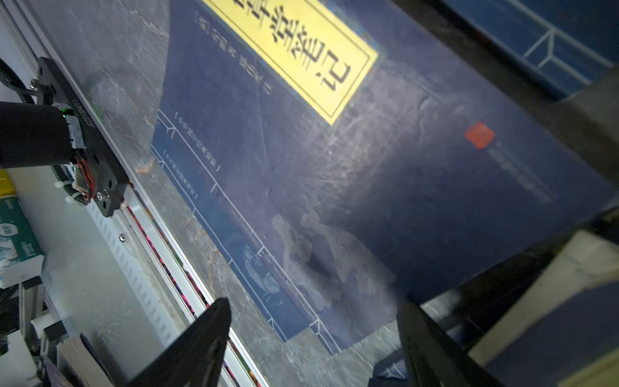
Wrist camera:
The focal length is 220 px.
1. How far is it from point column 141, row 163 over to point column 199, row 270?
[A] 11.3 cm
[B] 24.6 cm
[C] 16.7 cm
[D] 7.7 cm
[A] 11.3 cm
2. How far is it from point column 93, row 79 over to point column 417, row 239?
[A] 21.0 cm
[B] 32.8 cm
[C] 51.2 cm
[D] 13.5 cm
[B] 32.8 cm
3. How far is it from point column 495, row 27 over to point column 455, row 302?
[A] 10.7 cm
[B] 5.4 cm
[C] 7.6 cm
[A] 10.7 cm
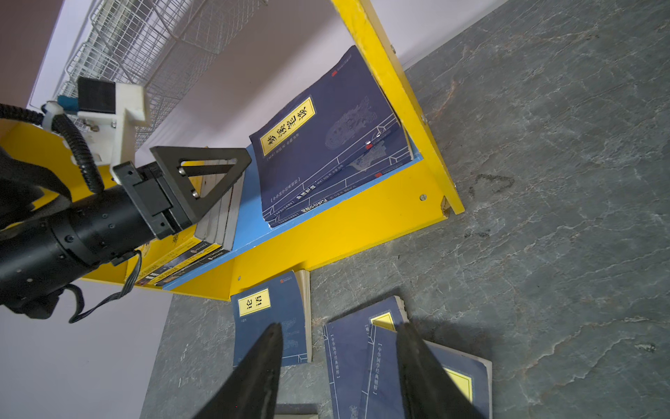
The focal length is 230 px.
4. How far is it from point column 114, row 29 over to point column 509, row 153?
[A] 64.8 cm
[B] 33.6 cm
[A] 64.8 cm
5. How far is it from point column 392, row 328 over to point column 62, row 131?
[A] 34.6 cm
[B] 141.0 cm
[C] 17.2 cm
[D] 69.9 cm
[A] 34.6 cm
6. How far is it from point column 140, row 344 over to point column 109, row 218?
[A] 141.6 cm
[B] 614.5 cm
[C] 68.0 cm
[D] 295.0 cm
[C] 68.0 cm
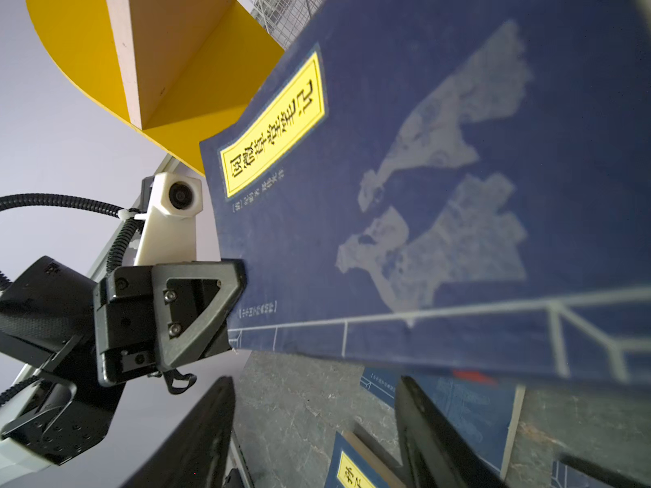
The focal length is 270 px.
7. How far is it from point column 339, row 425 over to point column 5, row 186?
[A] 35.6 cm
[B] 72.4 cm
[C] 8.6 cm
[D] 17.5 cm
[B] 72.4 cm
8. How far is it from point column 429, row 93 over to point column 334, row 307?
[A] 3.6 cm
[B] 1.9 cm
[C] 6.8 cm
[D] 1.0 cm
[C] 6.8 cm
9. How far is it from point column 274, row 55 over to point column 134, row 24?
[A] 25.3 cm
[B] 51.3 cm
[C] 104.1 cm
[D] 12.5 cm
[A] 25.3 cm
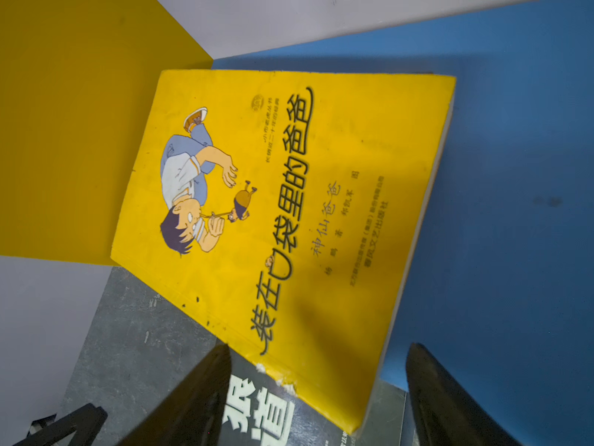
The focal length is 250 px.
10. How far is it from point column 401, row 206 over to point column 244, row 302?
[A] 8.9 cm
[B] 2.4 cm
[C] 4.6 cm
[A] 8.9 cm
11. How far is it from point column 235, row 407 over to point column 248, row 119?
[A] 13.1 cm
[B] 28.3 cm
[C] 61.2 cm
[B] 28.3 cm
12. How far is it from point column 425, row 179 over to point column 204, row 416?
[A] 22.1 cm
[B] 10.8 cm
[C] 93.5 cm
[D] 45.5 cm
[B] 10.8 cm
